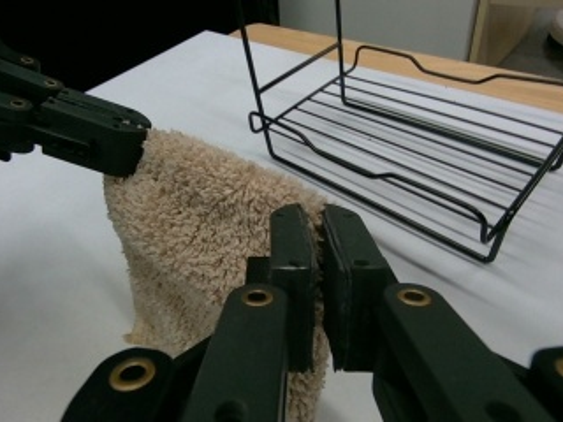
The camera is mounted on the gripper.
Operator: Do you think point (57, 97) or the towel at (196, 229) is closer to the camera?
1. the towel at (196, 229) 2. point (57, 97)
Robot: 1
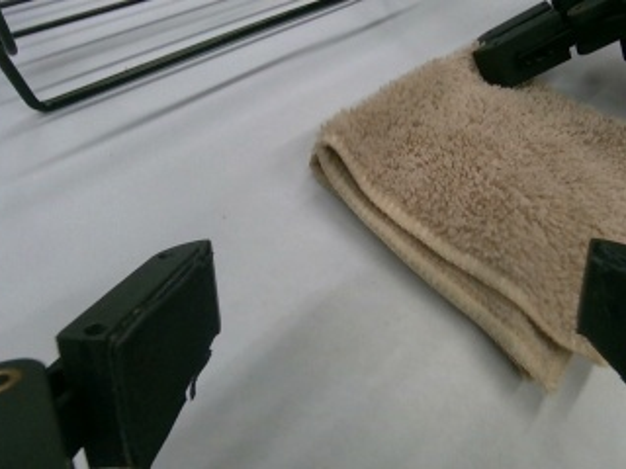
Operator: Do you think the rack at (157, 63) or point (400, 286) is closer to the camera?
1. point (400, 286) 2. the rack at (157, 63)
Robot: 1
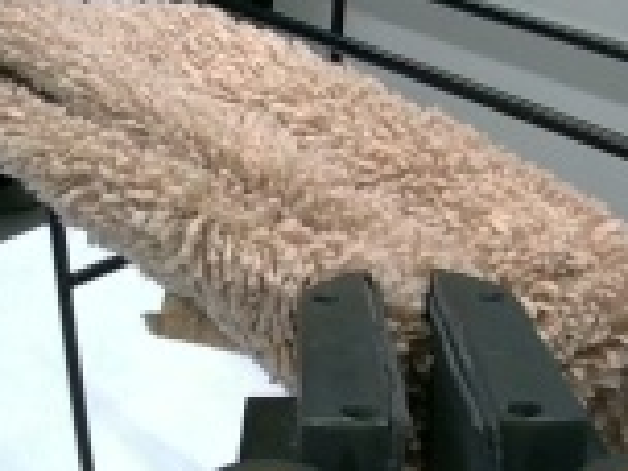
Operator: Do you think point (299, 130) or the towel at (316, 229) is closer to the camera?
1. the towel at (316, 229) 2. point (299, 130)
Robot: 1
